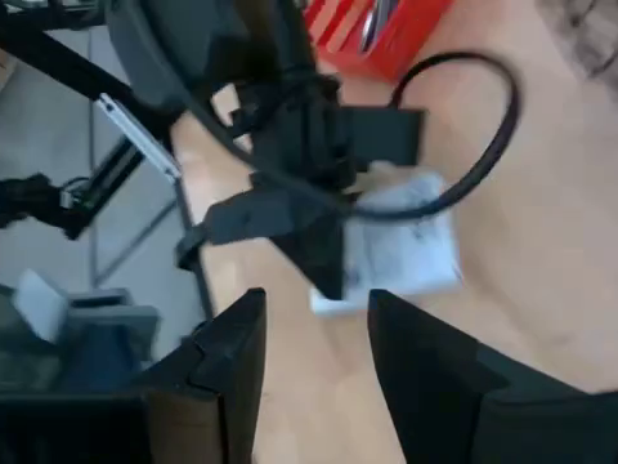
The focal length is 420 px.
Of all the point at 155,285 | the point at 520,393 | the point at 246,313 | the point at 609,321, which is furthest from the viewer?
the point at 155,285

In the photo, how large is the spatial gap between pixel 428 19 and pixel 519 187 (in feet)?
0.589

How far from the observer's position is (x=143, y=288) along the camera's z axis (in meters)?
1.953

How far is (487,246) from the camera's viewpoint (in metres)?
0.286

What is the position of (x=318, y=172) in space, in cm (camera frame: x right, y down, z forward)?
(0.5, -3.6, 25.3)

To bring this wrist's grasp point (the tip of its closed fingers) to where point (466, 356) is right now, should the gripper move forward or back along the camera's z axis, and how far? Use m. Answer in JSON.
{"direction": "back", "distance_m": 0.039}

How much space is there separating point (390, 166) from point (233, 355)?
0.306 meters

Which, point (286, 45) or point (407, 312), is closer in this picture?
point (407, 312)

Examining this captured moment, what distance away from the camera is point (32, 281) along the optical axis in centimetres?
86.4

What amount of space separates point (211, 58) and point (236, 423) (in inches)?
6.41

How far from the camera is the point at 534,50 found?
31.2cm

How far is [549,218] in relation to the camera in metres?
0.269

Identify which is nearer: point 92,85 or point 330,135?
point 330,135

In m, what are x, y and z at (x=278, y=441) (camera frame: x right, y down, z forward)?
(-0.025, 0.168, 0.331)

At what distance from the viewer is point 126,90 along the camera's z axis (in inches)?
22.27

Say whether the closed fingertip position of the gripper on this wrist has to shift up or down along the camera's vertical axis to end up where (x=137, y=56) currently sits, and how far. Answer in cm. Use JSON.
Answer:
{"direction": "up", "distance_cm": 10.1}

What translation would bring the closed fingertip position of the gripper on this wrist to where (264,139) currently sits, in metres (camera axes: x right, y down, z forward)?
(-0.029, -0.076, 0.147)

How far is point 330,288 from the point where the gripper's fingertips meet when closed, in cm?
18.2

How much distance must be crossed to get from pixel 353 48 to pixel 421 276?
9.89 inches

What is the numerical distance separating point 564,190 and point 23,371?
1.350 m

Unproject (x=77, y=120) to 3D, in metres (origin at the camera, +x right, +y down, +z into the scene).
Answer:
(-1.720, -0.828, 2.973)

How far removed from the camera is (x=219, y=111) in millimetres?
545

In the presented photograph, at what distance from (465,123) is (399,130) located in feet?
0.351

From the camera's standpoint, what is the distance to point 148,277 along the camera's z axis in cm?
195.9

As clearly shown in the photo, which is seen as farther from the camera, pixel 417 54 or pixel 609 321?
pixel 417 54

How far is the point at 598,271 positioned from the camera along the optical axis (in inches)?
9.65

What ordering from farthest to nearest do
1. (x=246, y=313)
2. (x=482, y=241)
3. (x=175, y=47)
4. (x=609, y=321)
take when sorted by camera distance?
1. (x=482, y=241)
2. (x=609, y=321)
3. (x=175, y=47)
4. (x=246, y=313)
